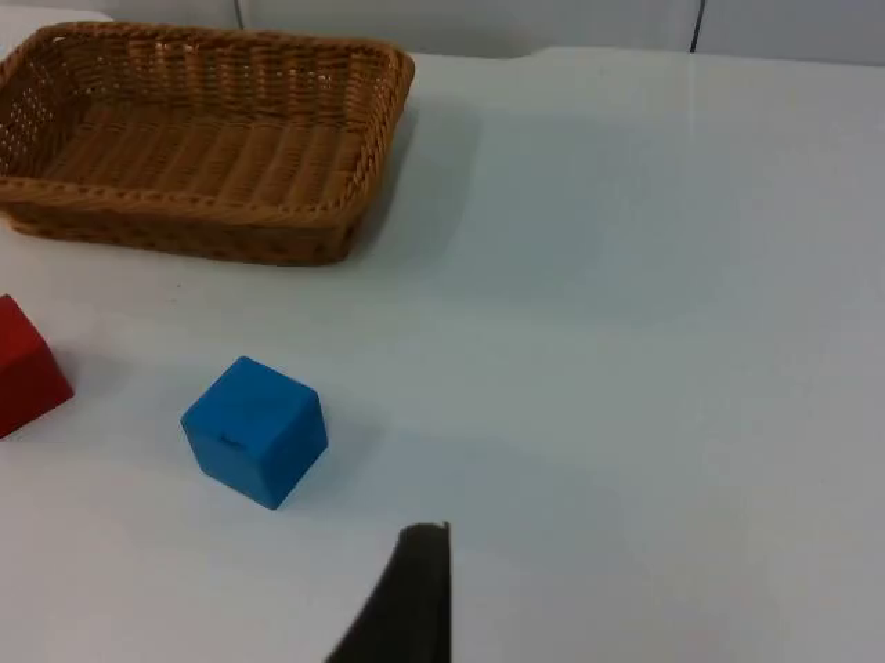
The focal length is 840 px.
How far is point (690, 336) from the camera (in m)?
0.513
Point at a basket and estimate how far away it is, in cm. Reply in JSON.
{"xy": [195, 138], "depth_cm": 63.2}
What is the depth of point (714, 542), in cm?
42.5
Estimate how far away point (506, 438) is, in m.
0.467
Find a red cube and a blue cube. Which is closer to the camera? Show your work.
Red cube: pixel (28, 375), depth ≈ 46.0 cm
Blue cube: pixel (256, 433), depth ≈ 41.5 cm
Compare the depths: 41.5 < 46.0
Closer: blue cube
